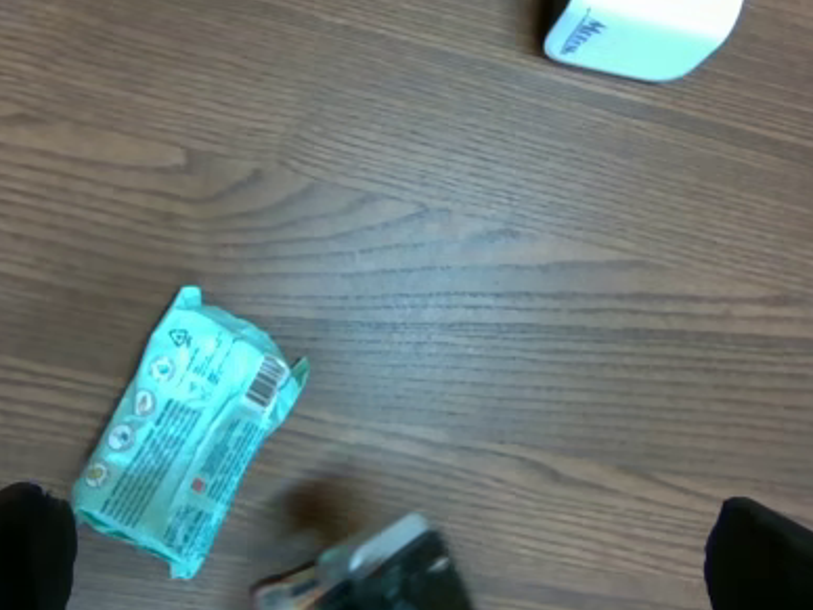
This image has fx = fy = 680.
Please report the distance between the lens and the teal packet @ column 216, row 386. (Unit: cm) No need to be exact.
33

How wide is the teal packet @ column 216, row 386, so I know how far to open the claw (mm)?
68

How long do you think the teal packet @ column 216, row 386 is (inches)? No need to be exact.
5

